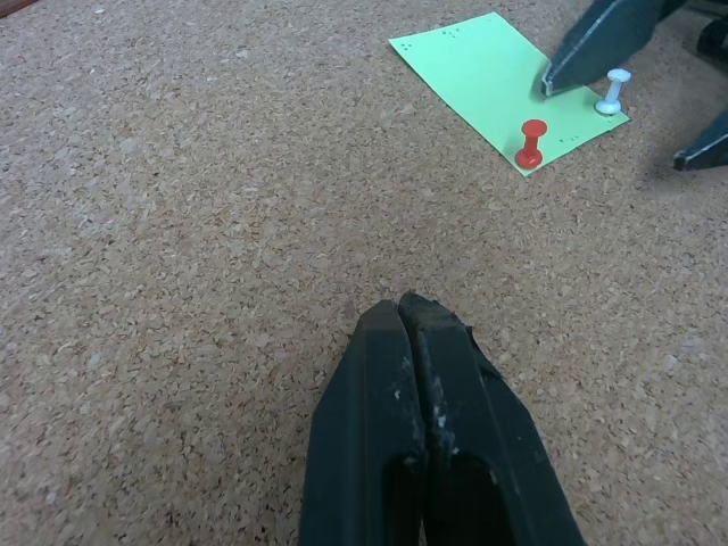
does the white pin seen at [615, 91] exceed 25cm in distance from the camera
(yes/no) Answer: no
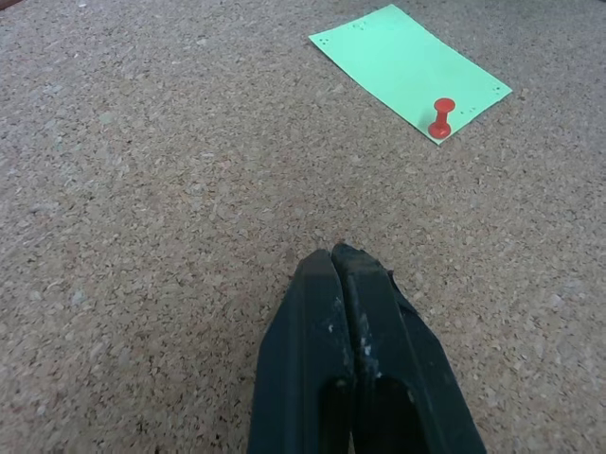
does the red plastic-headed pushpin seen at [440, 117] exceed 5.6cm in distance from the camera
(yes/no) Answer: yes
